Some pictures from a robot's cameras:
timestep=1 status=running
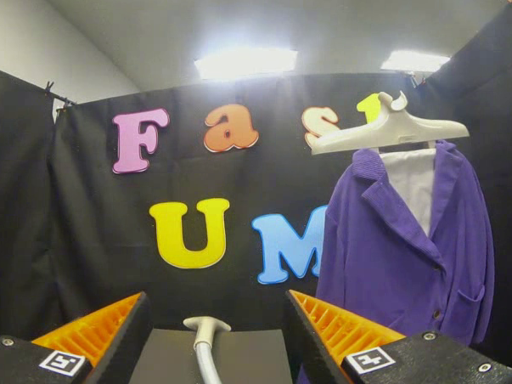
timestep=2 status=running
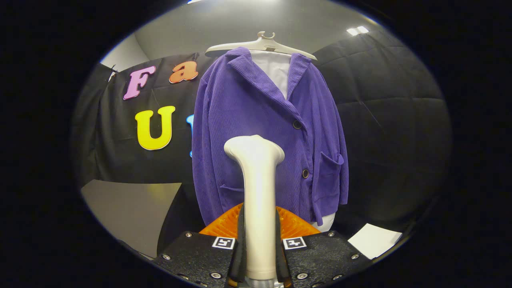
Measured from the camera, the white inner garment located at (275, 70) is 0.289 metres away.
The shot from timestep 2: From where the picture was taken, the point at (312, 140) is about 0.291 metres away.
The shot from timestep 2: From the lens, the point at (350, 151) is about 0.648 metres away.
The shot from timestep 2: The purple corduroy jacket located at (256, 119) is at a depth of 0.266 metres.
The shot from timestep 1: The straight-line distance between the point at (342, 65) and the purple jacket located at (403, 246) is 3.388 metres.
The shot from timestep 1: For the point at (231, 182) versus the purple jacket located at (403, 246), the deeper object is the point at (231, 182).
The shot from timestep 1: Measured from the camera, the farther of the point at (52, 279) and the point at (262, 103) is the point at (262, 103).
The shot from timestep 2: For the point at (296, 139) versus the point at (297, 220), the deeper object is the point at (296, 139).
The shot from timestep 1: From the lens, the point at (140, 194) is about 1.026 metres away.
